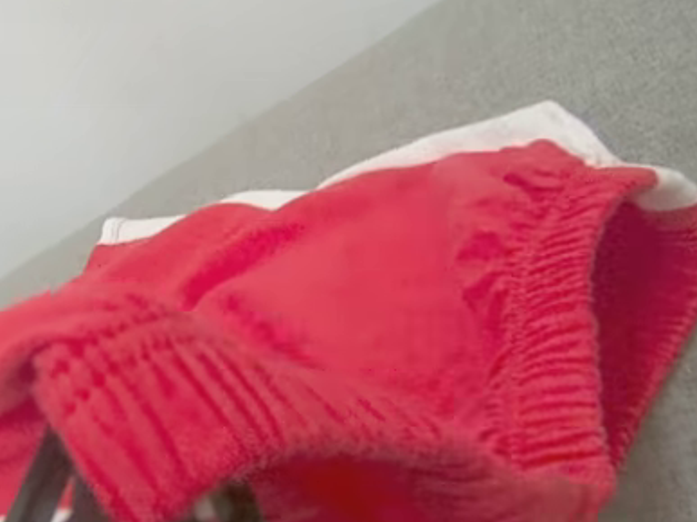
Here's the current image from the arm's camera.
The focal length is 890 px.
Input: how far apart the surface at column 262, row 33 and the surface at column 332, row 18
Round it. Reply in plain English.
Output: Just about 0.04 m.
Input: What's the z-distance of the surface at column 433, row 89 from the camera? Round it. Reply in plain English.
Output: Approximately 0.33 m.
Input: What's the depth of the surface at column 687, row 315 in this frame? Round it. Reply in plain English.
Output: Somewhere near 0.20 m.
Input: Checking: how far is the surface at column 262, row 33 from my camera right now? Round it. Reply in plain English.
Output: About 0.56 m.
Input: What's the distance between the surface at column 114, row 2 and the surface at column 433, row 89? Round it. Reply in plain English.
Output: Estimated: 0.29 m.
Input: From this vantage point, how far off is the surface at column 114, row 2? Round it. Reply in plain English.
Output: Depth: 0.54 m.
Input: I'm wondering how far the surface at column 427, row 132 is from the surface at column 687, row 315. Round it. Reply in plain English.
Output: Looks like 0.13 m.
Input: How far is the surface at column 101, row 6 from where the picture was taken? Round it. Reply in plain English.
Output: 0.54 m, roughly.
